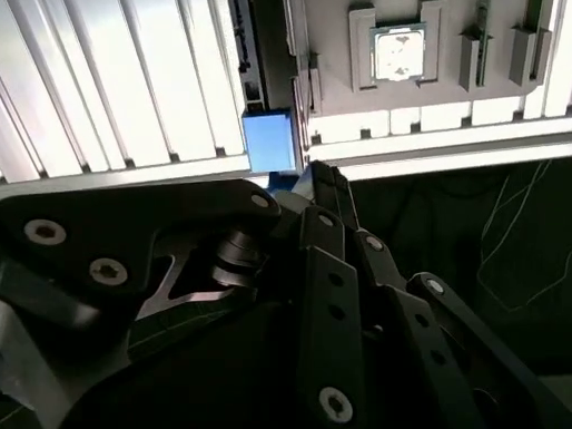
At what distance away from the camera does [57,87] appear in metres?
0.346

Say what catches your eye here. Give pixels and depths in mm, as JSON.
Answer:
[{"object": "chip", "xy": [396, 51], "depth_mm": 301}]

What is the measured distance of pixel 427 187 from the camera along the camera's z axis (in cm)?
130.9

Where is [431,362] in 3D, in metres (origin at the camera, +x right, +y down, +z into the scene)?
(0.027, 0.028, 0.082)

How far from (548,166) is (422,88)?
1.160m

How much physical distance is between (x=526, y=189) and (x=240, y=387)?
56.81 inches

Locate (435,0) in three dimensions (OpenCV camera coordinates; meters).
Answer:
(0.098, -0.139, 0.285)

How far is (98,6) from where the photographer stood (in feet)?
1.028

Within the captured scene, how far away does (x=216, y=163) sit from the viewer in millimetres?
374

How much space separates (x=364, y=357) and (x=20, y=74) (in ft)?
1.188

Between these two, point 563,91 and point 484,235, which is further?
point 484,235

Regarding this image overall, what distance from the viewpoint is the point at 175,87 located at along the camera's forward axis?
1.122 ft

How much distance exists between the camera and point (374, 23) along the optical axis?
11.65 inches

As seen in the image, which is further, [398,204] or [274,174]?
[398,204]

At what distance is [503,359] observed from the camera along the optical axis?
3.95 inches

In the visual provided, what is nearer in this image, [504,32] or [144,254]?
[144,254]

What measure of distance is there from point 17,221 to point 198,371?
0.126 feet

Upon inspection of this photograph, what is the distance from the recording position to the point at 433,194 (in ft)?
4.330
